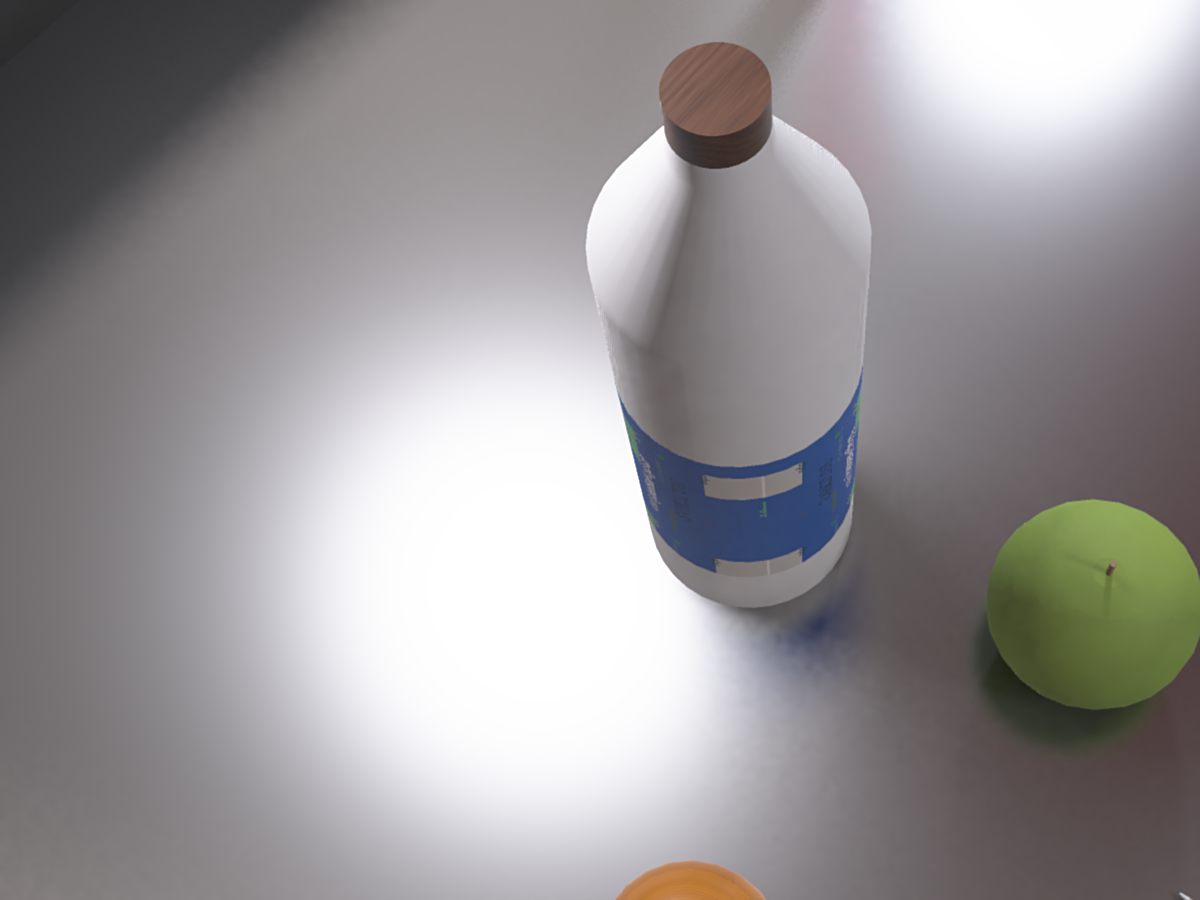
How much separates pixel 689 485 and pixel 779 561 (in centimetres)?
8.3

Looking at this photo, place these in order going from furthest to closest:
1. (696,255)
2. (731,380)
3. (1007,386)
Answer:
1. (1007,386)
2. (731,380)
3. (696,255)

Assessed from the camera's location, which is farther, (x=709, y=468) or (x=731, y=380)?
(x=709, y=468)

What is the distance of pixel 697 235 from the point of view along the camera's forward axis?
0.474 meters

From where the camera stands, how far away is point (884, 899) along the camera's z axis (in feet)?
2.163

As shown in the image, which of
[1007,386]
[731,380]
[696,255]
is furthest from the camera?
[1007,386]

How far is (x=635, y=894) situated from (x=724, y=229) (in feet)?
0.884

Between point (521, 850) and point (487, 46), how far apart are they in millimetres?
401

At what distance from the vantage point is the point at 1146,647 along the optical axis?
2.038ft

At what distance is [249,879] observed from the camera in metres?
0.690

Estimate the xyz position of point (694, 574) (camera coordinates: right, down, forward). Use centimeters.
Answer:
(3.9, 5.2, 69.4)

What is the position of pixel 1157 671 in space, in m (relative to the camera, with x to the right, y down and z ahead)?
(0.209, 0.083, 0.628)

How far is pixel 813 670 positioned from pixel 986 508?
10.3 cm

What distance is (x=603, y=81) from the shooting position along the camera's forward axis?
828 millimetres

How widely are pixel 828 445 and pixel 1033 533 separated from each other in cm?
11.2

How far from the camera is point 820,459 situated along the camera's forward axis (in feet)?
1.935

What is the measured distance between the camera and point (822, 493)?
62.1 cm

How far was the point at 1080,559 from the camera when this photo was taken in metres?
0.628

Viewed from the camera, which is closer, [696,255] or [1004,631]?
[696,255]

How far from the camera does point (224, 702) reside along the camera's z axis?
722 millimetres

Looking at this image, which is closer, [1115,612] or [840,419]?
[840,419]

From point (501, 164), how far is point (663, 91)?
1.233 feet

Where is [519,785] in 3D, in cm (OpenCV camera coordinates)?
(-3.3, 13.9, 69.3)
